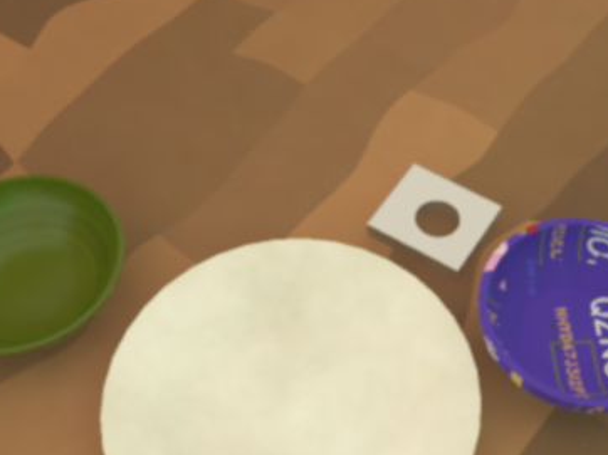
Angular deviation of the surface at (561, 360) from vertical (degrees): 90 deg
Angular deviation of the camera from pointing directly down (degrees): 36 deg
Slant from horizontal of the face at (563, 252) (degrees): 51 deg
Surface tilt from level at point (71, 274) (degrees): 0 deg
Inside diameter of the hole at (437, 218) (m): 0.026 m
